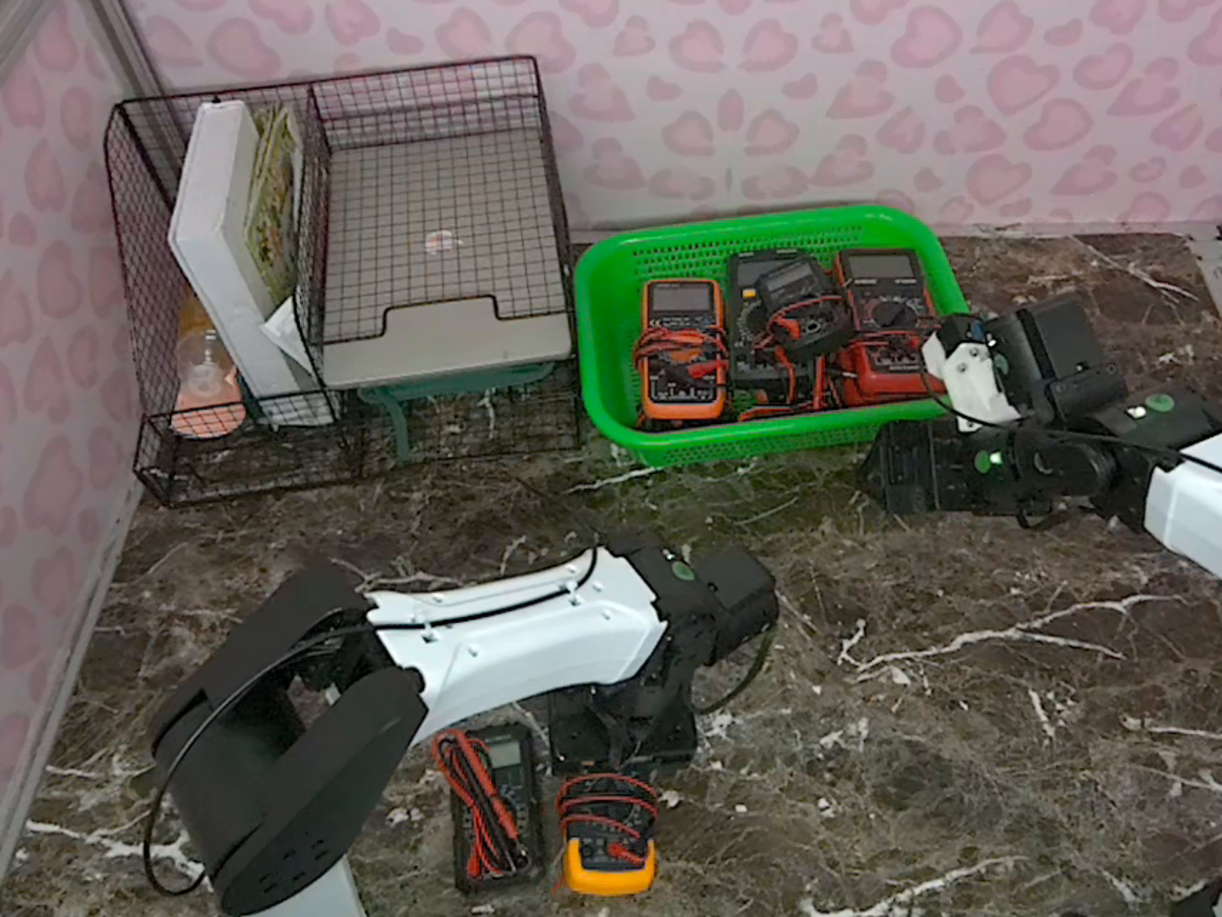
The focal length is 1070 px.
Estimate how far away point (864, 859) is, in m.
0.814
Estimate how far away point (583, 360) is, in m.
1.003
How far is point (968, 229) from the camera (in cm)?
126.9
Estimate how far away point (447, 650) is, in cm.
50.0
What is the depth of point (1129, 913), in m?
0.789
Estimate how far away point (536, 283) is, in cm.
91.2
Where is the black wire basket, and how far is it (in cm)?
(274, 246), 97.6 cm
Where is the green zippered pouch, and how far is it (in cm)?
(444, 257), 93.4 cm
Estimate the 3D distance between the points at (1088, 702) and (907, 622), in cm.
15.8
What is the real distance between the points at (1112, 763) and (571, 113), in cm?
79.6
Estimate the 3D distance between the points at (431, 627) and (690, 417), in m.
0.524
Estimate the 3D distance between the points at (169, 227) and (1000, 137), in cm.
83.7
